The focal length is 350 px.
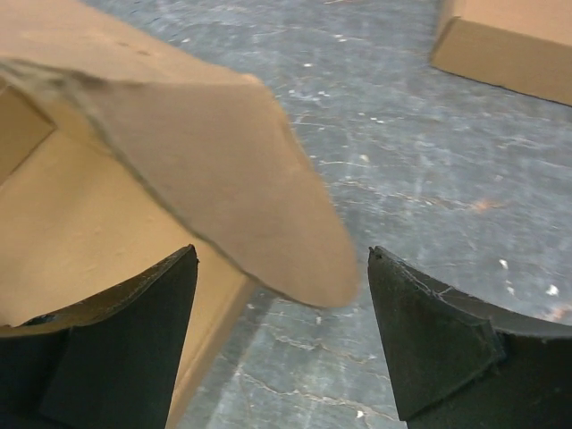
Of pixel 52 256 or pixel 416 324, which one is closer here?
pixel 416 324

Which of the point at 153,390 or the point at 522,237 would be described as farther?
the point at 522,237

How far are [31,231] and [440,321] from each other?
1.160 feet

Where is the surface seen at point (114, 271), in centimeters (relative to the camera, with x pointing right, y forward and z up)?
(-14.9, 30.3, -4.8)

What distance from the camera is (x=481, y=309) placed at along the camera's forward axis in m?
0.082

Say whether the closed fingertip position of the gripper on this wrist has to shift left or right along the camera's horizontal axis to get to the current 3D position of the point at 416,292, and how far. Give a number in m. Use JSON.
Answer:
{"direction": "right", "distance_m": 0.038}

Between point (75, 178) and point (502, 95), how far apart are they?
1.457 feet

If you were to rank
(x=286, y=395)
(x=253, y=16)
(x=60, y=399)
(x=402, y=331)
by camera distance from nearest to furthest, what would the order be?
(x=60, y=399) → (x=402, y=331) → (x=286, y=395) → (x=253, y=16)

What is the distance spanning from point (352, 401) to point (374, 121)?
0.859ft

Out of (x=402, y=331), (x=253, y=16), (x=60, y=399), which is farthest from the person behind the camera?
(x=253, y=16)

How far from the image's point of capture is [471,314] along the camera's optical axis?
0.078 m

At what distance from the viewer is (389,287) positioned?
119 millimetres

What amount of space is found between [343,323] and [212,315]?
11.2 centimetres

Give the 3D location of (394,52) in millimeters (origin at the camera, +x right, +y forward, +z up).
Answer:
(120, 383, 181)

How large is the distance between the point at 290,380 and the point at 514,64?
36.9 cm

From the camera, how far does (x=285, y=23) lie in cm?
39.1

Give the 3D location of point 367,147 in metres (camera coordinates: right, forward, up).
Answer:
(0.082, 0.348, 0.069)

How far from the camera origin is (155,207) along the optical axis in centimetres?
32.0

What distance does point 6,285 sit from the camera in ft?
0.982

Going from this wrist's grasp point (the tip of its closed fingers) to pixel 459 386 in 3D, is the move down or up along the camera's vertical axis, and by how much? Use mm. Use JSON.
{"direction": "down", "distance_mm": 19}

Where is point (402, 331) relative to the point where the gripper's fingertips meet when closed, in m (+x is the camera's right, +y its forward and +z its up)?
(0.038, -0.043, -0.019)

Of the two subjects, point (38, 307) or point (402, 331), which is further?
point (38, 307)

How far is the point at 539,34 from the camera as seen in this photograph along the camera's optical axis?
1.040 feet

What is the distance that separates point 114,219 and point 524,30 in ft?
1.356

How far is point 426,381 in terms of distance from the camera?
3.50 inches

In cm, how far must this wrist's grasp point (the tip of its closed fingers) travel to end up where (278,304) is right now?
16.4

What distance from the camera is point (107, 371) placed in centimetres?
7.3
